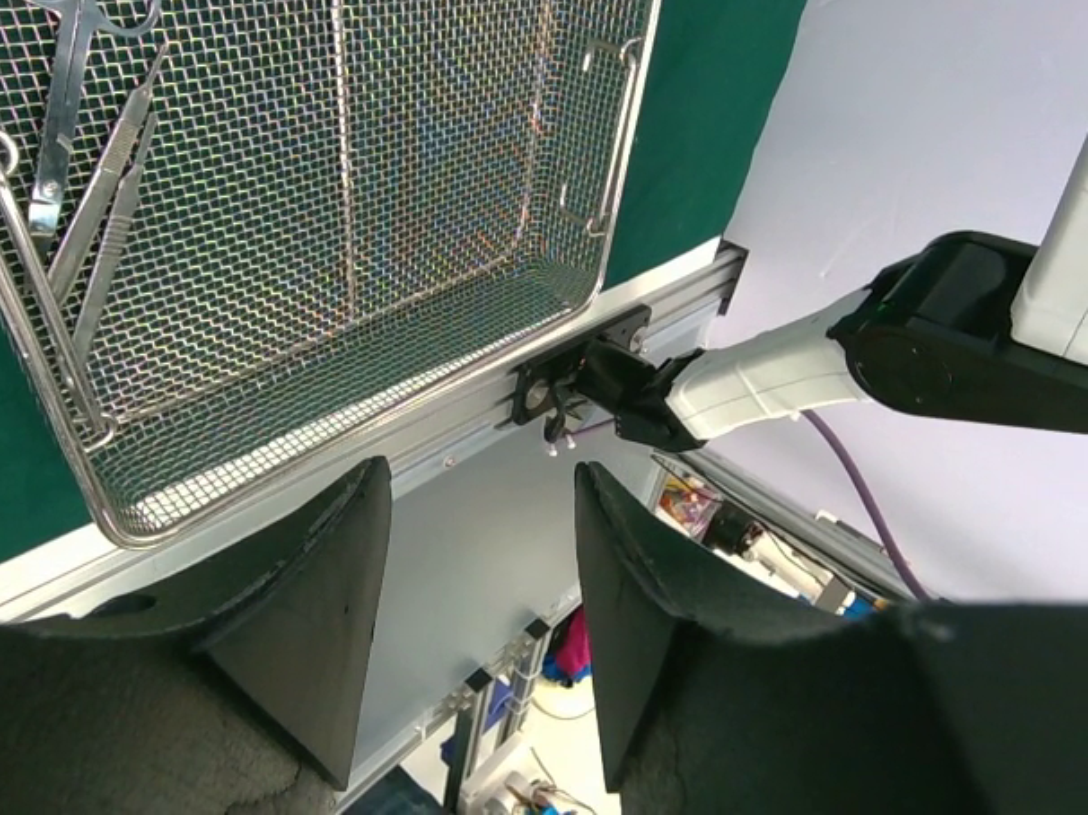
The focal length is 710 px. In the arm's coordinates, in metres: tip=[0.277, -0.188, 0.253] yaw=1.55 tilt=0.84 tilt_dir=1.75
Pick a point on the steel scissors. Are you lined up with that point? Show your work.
Steel scissors: pixel (79, 15)
Where the gripper would land if lowered vertically: (59, 158)
Gap right in the image ≈ 0.026 m
Gap up in the image ≈ 0.046 m
Image right, in the arm's axes = (cos(yaw), sin(yaw)) = (cos(1.55), sin(1.55)) = (0.021, 1.000)
Image up, in the arm's axes = (-sin(yaw), cos(yaw)) = (-1.000, 0.021)
Move = gap right * image right + gap up * image up = 0.026 * (0.021, 1.000) + 0.046 * (-1.000, 0.021) = (-0.045, 0.027) m
Goal = tip + move = (0.277, -0.188) + (-0.045, 0.027) = (0.232, -0.161) m
Length of the move = sqrt((-0.045)^2 + 0.027^2) = 0.052 m
Lined up (within 0.02 m)? 0.052 >= 0.02, so no
